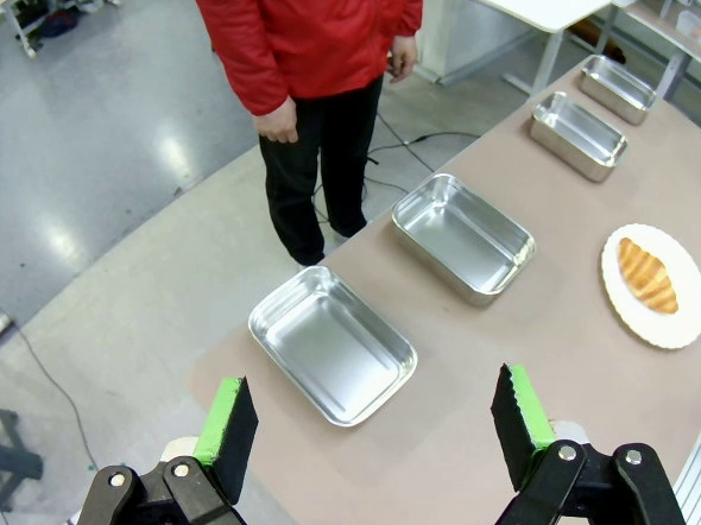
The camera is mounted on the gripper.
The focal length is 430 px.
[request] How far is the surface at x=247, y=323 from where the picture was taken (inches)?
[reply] about 19 inches
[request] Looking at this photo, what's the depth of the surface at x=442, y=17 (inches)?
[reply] about 72 inches
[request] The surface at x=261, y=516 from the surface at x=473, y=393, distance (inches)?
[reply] about 38 inches
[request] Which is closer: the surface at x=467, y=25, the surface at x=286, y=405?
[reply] the surface at x=286, y=405
